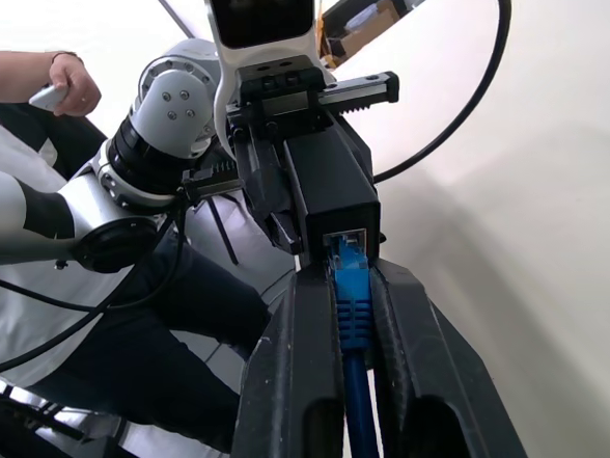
[request] Taking pixel (589,353) as the reference, how far behind it is pixel (468,296) in depth? I need it in centimeters. Format: JSON
[reply] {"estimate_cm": 5.4}
[request] what depth is pixel (94,189) at
I need it in centimeters. Format: JSON
[reply] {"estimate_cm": 30.0}
[request] Between pixel (143,109) and pixel (578,316), how far is it? I need it in centimeters. Format: JSON
[reply] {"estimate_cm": 25.4}
[request] Can you tell how far pixel (518,367) is from the camera? I need it in centimeters. Format: JSON
[reply] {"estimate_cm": 18.3}
[request] What's the z-distance of pixel (143,109) from the camera? I need it in centimeters. Format: JSON
[reply] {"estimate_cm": 24.5}
[request] From where the camera is, is pixel (578,316) the more distant one compared to pixel (405,347)? Format: JSON
[reply] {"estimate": true}
